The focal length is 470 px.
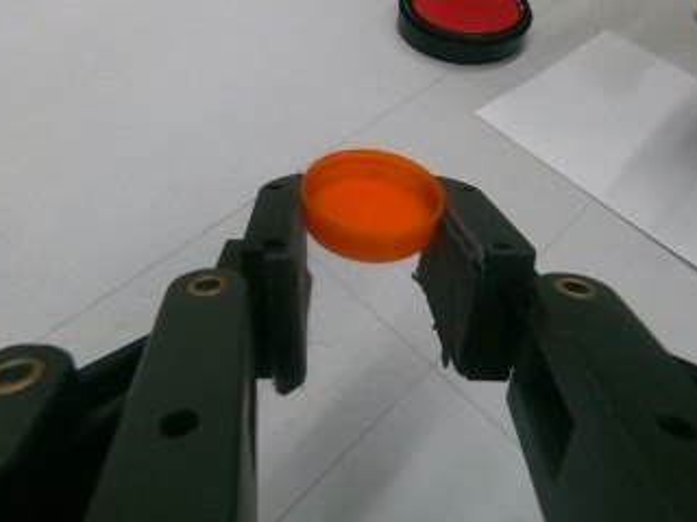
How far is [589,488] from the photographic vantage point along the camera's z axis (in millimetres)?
61

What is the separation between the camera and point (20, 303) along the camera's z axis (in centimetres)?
15.7

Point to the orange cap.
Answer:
(373, 201)

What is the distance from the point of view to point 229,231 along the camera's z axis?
0.580 feet

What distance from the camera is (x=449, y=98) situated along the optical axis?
0.741 feet

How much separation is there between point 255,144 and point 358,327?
9.6 cm

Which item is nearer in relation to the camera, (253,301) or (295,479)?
(253,301)

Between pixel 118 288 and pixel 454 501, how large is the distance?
12.7cm

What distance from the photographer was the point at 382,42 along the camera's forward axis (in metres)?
0.25

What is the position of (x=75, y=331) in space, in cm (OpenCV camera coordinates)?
(-9.0, 2.3, 15.2)

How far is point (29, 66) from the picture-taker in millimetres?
226

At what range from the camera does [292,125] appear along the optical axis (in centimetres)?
21.1

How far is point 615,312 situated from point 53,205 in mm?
191

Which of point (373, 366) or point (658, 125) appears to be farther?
point (658, 125)

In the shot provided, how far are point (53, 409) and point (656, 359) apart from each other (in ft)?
0.26

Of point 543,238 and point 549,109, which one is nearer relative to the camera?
point 543,238

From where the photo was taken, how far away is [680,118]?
8.84 inches

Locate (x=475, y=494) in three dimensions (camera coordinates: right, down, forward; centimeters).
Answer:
(3.5, 6.5, 13.2)
